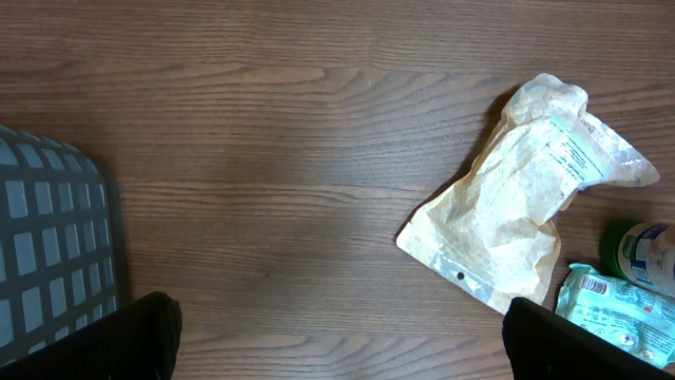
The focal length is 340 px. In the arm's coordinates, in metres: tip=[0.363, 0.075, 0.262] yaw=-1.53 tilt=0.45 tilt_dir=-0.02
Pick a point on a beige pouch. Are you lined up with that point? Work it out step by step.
Beige pouch: at (481, 233)
Spot straight below the gripper: (330, 221)
Offset right in the picture ≈ 0.146 m
Offset up in the picture ≈ -0.008 m
Picture right, in the arm's axes = (cos(yaw), sin(yaw)) = (cos(-1.53), sin(-1.53)) = (0.041, -0.999)
Picture up, in the arm's axes = (-sin(yaw), cos(yaw)) = (0.999, 0.041)
Move = offset right · picture right + offset up · picture up = 0.146 · (0.041, -0.999) + (-0.008) · (0.999, 0.041) = (-0.002, -0.146) m
Goal = tip + move = (0.363, 0.075) + (-0.002, -0.146) = (0.361, -0.071) m
Distance to move = √((-0.002)² + (-0.146)²) = 0.146 m
Lined up (within 0.02 m)? 0.146 ≥ 0.02, so no
